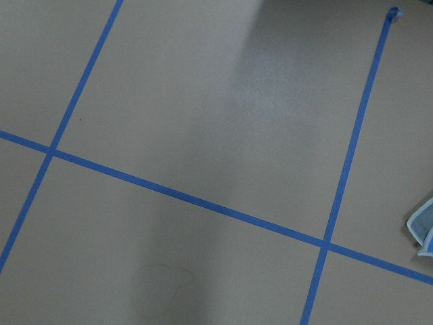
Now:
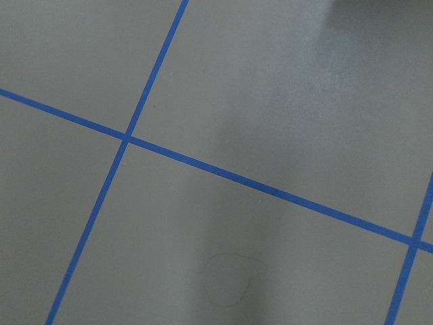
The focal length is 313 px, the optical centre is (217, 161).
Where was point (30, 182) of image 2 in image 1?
out of view
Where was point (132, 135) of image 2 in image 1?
[57, 148]
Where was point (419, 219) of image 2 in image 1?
[329, 224]
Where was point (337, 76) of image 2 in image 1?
[259, 94]
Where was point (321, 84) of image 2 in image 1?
[244, 101]
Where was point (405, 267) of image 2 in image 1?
[318, 268]
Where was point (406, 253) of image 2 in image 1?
[318, 255]
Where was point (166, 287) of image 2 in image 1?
[94, 303]
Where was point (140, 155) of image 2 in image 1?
[66, 169]
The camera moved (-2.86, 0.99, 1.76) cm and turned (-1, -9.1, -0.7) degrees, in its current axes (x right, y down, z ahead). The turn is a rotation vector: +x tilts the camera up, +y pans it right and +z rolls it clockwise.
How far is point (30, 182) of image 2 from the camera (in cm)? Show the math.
Same point in image 1: out of view, so can't triangulate
Depth by eye ≈ 46.5 cm
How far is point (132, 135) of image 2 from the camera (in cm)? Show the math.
Same point in image 1: (57, 148)
Lens distortion: small
Without the rotation = (57, 148) rotated by (1, 9.1, 0.7) degrees = (116, 142)
Parallax in x = 116 - 132 = -16 px
Pixels from centre = 116 - 217 = -101 px
Depth = (focal length × move right - pixels from centre × move ahead) / parallax = (313 × (-2.86) - (-101) × 1.76) / (-16) = (-895.18 - (-177.76)) / (-16) = -717.42 / (-16) = 44.8 cm
